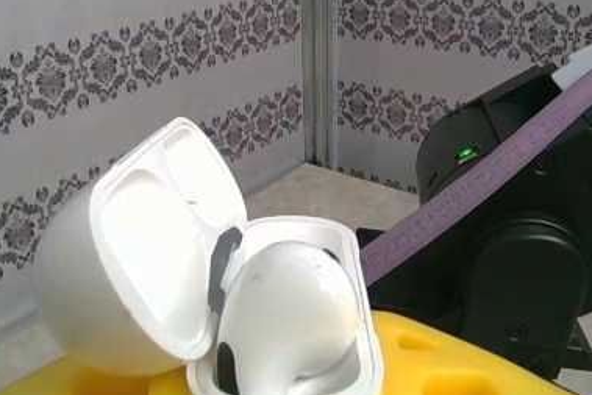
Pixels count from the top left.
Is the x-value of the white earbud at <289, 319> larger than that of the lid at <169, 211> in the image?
Yes
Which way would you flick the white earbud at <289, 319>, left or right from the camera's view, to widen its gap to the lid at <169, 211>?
Right
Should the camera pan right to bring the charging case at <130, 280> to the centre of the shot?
No
